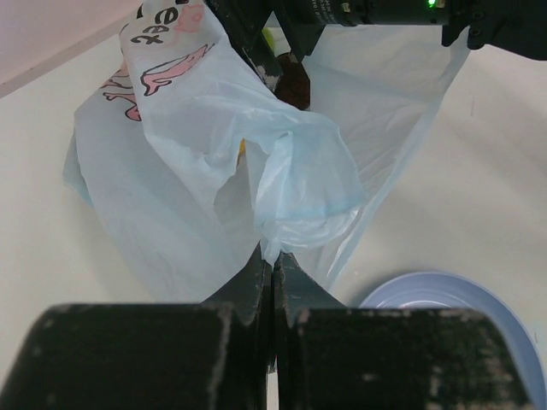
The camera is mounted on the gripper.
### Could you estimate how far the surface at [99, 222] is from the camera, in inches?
Around 14.9 in.

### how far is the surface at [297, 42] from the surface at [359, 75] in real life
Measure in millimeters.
203 mm or so.

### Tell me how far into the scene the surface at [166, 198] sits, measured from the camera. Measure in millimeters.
The camera is 366 mm from the surface at [166, 198].

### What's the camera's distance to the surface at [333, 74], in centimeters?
It's 43.5 cm away.

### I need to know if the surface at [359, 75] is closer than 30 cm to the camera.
Nope.

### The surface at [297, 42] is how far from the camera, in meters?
Depth: 0.254 m.

